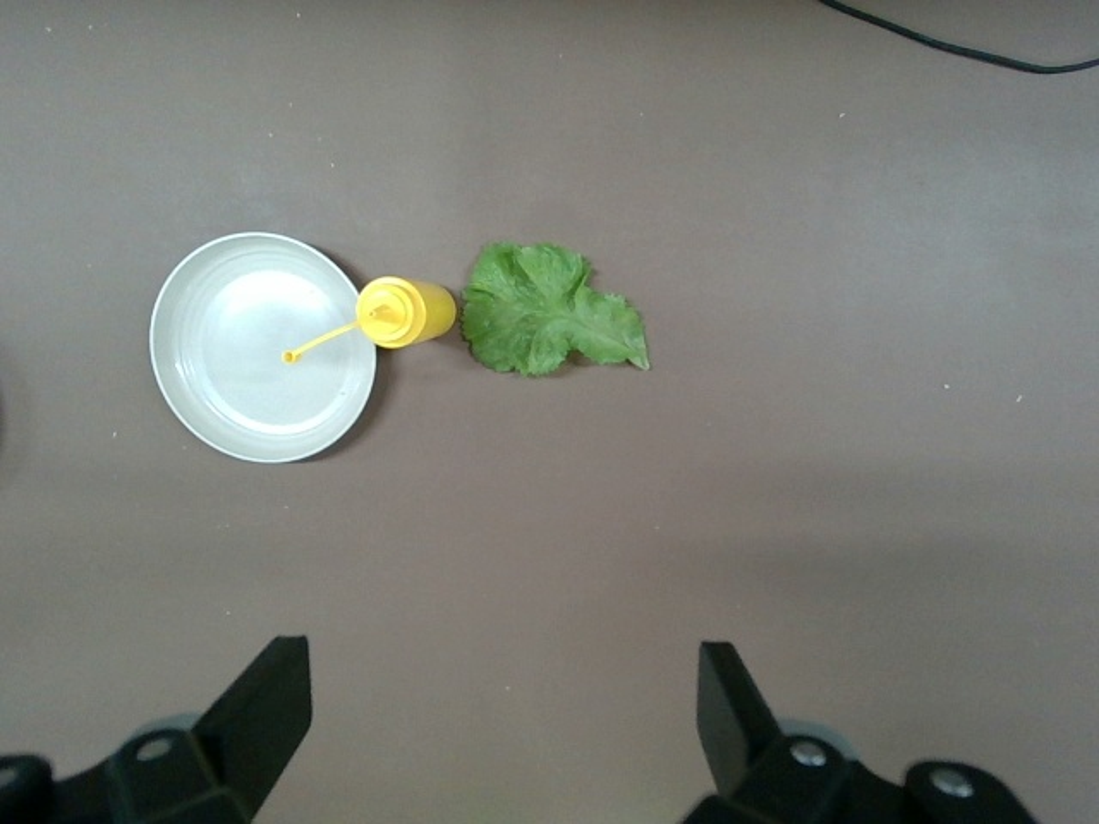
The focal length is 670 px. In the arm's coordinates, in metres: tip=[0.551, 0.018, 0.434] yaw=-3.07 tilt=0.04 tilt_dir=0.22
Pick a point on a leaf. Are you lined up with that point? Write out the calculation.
Leaf: pixel (533, 309)
Going straight down, the gripper lands at: (557, 422)
Offset right in the image ≈ -0.019 m
Offset up in the image ≈ 0.100 m
Image right, in the arm's axes = (cos(yaw), sin(yaw)) = (cos(-3.07), sin(-3.07)) = (-0.997, -0.072)
Image up, in the arm's axes = (-sin(yaw), cos(yaw)) = (0.072, -0.997)
Move = offset right · image right + offset up · image up = -0.019 · (-0.997, -0.072) + 0.100 · (0.072, -0.997) = (0.026, -0.098) m
Goal = tip + move = (0.551, 0.018) + (0.026, -0.098) = (0.577, -0.080) m
Length of the move = √(0.026² + (-0.098)²) = 0.101 m
Lined up (within 0.02 m)? 0.101 ≥ 0.02, so no
